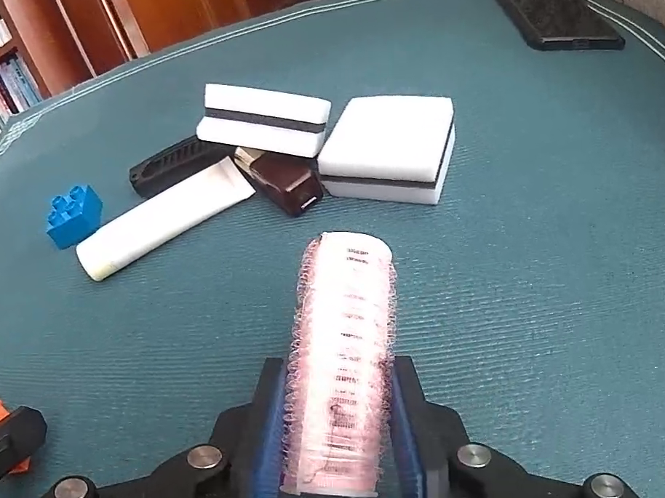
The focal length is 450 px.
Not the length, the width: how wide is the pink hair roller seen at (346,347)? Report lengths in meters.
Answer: 0.026 meters
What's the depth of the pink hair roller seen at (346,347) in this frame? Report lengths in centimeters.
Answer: 11.0 centimeters
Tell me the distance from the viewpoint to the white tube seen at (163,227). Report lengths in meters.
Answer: 0.220 meters
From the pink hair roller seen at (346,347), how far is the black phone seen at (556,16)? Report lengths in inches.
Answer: 13.1 inches
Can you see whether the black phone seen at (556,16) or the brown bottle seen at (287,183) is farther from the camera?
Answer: The black phone
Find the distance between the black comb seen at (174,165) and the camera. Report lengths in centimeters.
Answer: 24.8 centimeters
